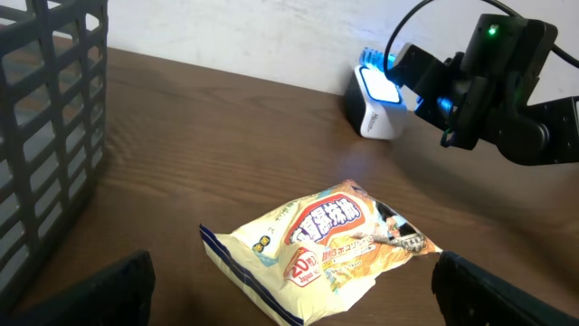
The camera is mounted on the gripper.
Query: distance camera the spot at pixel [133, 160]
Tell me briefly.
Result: 329 mm from the camera.
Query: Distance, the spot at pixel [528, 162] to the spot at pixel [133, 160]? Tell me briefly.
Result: roughly 411 mm
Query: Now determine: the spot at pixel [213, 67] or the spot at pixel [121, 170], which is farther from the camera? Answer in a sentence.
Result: It's the spot at pixel [213, 67].
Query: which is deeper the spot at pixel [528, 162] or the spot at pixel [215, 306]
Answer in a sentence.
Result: The spot at pixel [528, 162] is deeper.
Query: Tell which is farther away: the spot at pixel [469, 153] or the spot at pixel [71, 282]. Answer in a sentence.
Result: The farther one is the spot at pixel [469, 153].
